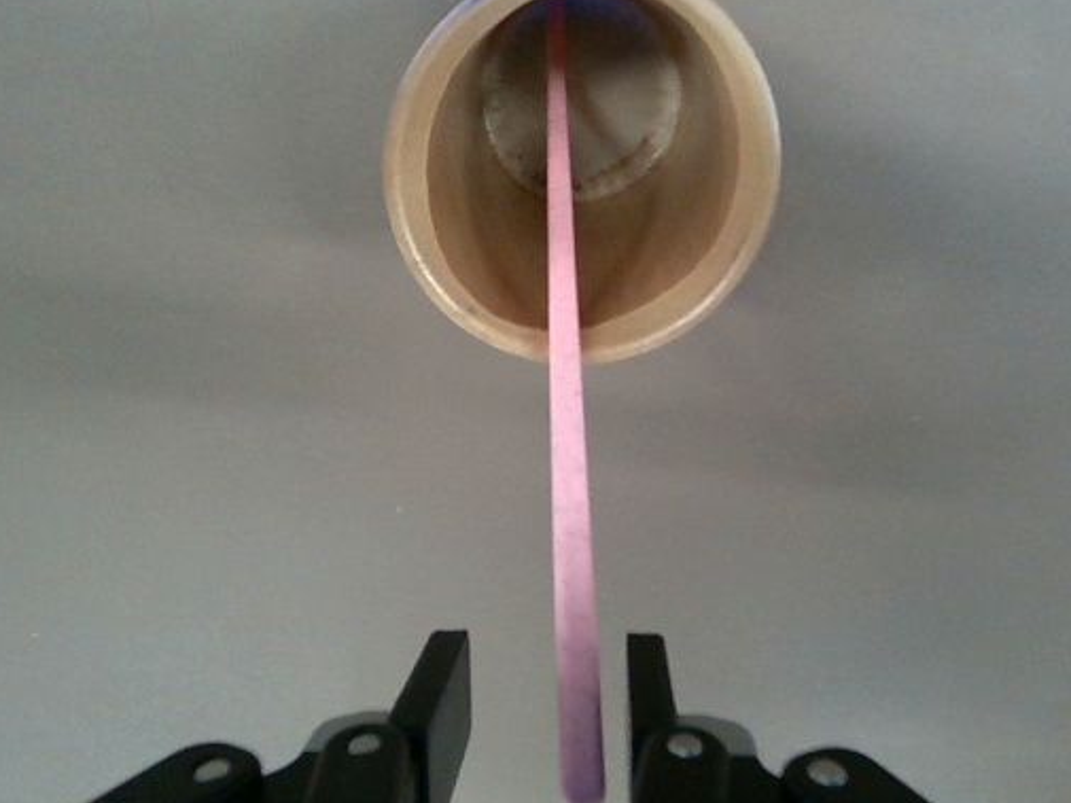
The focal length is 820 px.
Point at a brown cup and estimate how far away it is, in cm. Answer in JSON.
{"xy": [673, 119], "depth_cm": 27.4}
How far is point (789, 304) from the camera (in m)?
0.318
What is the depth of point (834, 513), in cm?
36.3
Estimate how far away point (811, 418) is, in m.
0.341
